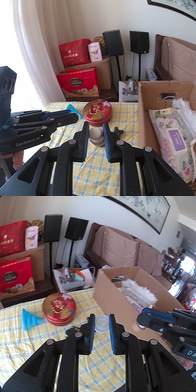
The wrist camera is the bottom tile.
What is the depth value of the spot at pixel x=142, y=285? ~17.7 in
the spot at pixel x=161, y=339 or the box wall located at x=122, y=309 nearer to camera the spot at pixel x=161, y=339
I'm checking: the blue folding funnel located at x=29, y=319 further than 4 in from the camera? yes
